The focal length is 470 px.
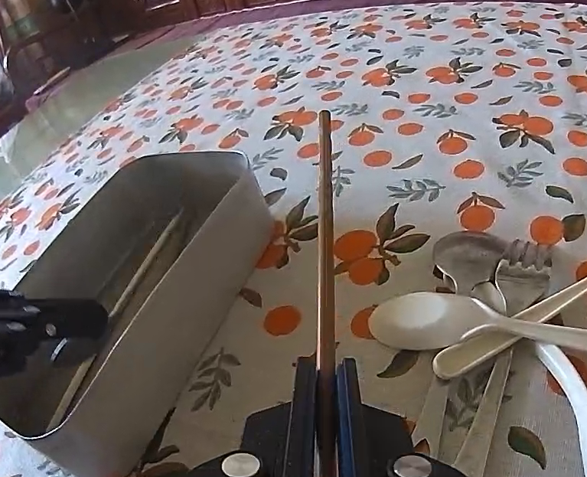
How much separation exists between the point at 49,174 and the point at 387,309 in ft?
1.617

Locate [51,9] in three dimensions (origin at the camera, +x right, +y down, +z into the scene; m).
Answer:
(-1.045, -0.980, 1.655)

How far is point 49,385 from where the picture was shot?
26.6 centimetres

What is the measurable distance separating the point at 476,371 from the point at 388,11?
1.940 feet

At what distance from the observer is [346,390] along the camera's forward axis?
103 mm

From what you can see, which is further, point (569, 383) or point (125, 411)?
point (125, 411)

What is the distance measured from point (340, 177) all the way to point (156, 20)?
1751 mm

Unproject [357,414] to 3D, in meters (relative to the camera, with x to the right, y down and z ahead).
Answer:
(0.013, 0.037, 0.093)

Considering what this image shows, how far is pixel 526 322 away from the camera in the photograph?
0.608 feet

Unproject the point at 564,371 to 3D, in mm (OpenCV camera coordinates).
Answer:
(110, 54, 164)

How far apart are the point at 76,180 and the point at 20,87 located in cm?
144.3

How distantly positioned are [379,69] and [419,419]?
379 mm

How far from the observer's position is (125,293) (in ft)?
0.992

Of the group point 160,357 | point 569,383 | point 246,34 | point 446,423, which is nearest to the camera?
point 569,383

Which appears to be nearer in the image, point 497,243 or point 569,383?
point 569,383

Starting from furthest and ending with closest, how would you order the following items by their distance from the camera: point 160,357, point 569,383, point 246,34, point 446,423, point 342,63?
point 246,34 > point 342,63 > point 160,357 > point 446,423 > point 569,383

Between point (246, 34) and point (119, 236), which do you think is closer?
point (119, 236)

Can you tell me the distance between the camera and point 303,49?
1.921 ft

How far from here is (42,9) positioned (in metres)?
1.631

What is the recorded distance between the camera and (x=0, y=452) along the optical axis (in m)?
0.235

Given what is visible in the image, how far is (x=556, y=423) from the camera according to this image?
16.2 cm

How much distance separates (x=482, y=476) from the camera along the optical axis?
0.510 feet

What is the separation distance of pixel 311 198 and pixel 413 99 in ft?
0.488
